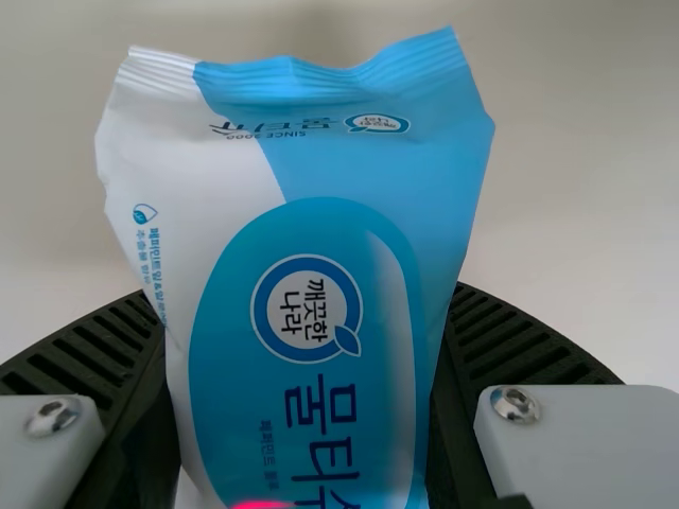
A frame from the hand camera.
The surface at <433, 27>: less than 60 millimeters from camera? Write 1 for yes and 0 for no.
0

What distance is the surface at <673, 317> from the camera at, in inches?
Roughly 7.4 inches.

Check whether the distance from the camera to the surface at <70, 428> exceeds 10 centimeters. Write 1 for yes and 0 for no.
0

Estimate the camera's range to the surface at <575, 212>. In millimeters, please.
Maybe 175 millimeters.

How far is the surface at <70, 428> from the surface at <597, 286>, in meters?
It's about 0.195 meters.

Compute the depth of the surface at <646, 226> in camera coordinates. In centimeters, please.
18.1 centimeters or so.

